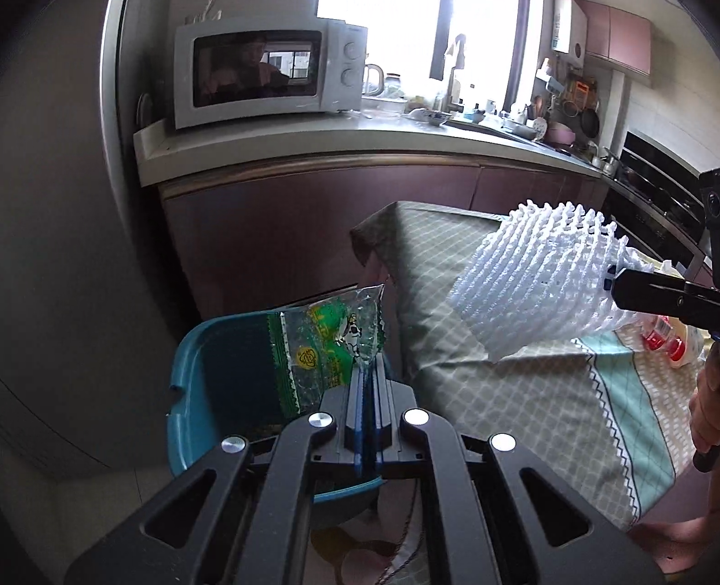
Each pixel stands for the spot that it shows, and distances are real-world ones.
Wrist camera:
need distance pixel <598, 303> to pixel <179, 200>
Tell me briefly.

Straight line: 50.9 centimeters.

What's the z-distance of pixel <249, 221> from the camera? Tell me briefly.

45.4 centimeters, roughly.

Tell me which of pixel <179, 200> and pixel <598, 303> sits nearer to the lens. Tell me briefly.

Pixel <598, 303> is closer.

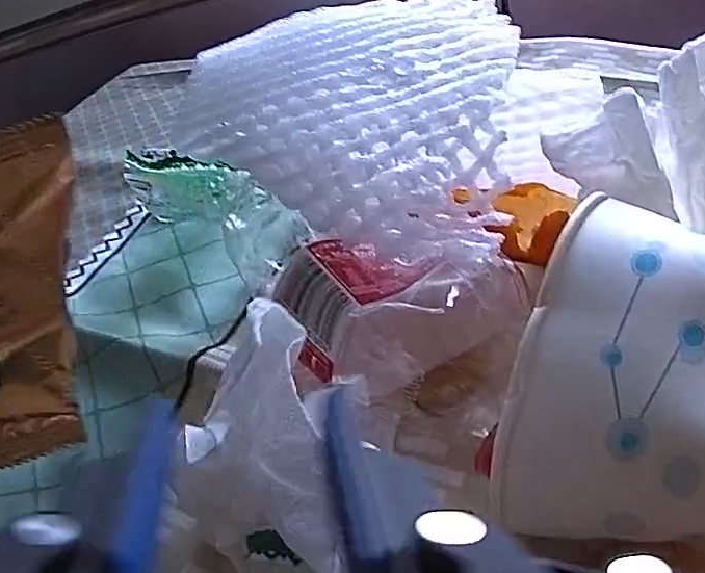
need distance pixel <291, 92> to pixel <681, 551>
Tell me briefly.

Straight line: 16.7 centimeters.

What's the z-distance of pixel <258, 51> from the camera? Tell me briefly.

20.1 centimeters, roughly.

Tell me which of pixel <681, 551> and pixel <495, 569> sits nearer to the lens. Tell me briefly.

Pixel <495, 569> is closer.

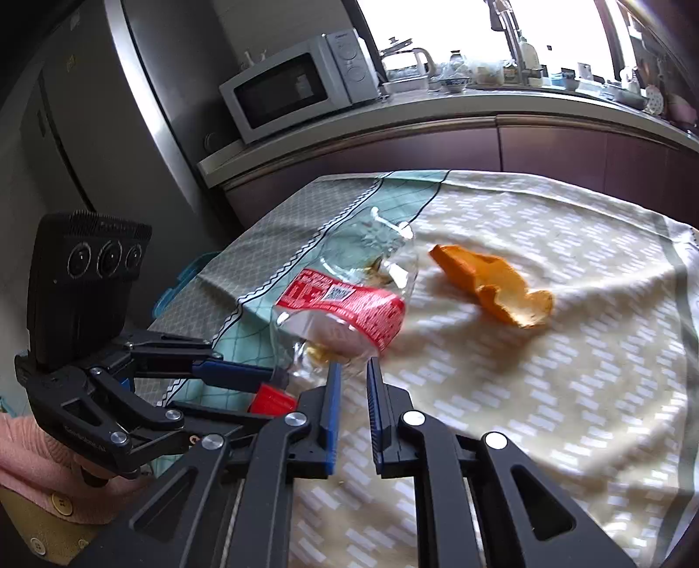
need distance pixel <335, 95> to pixel <491, 120>
Tell me briefly.

Straight line: 41.9 centimeters.

What's the z-distance of pixel <278, 247> from the camera? Tell me briefly.

30.4 centimeters, roughly.

Tell me which of pixel <250, 168> and pixel <226, 107> sits nearer to the lens. Tell me briefly.

Pixel <250, 168> is closer.

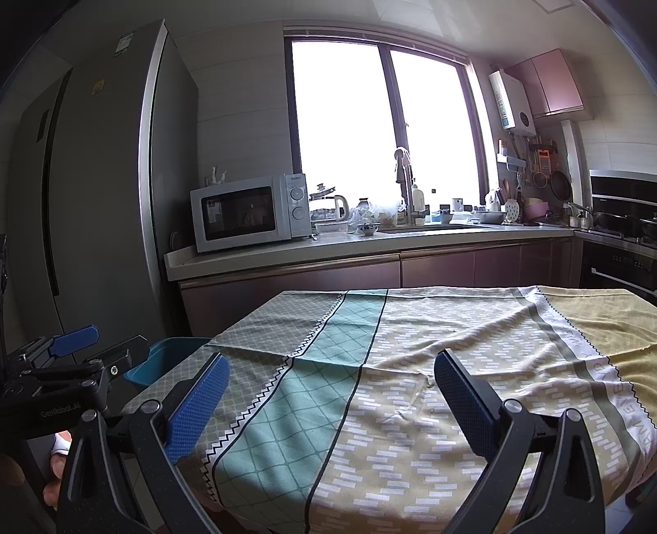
need distance pixel <513, 217> to pixel <263, 456>
Tell me briefly.

Straight line: 194.5 centimeters.

What's the z-distance of pixel <439, 193> from the camera? Tell me briefly.

136.0 centimeters, roughly.

Tell me which of pixel <119, 325> and pixel <370, 474> sits nearer to the lens. Tell me briefly.

Pixel <370, 474> is closer.

